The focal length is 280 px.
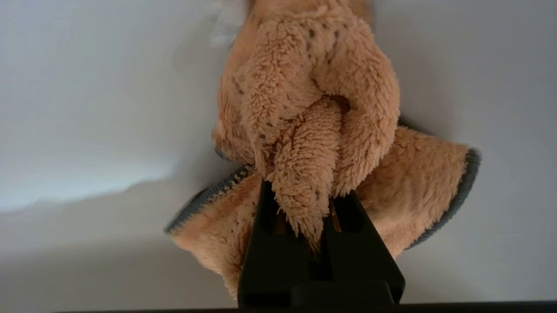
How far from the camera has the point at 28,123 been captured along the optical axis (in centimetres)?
14.2

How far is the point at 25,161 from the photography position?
152 mm

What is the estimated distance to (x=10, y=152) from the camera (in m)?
0.149

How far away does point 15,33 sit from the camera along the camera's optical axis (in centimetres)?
12.3

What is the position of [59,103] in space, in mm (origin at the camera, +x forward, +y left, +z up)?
(140, 111, 27)

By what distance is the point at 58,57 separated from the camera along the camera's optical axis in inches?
5.11

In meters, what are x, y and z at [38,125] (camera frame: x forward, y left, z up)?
(0.143, 0.125, 0.017)

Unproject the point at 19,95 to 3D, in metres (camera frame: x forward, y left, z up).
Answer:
(0.135, 0.127, 0.030)

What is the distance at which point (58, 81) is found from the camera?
0.442ft

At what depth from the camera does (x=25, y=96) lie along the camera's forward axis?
136 millimetres

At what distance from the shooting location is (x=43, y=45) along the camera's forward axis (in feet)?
0.416

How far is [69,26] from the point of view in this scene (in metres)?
0.125
